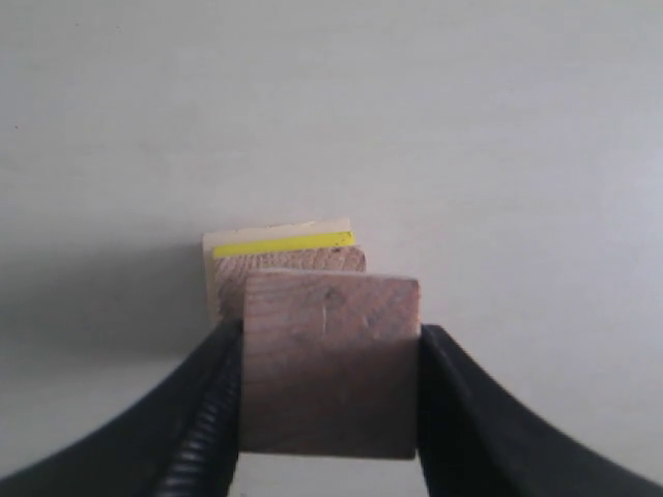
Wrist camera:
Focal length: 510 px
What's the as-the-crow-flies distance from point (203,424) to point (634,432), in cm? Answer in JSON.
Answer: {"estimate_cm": 38.4}
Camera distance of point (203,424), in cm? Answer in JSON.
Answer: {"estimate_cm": 8.1}
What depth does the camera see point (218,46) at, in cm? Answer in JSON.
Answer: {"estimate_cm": 35.0}
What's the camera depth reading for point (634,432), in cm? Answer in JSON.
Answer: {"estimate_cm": 36.3}
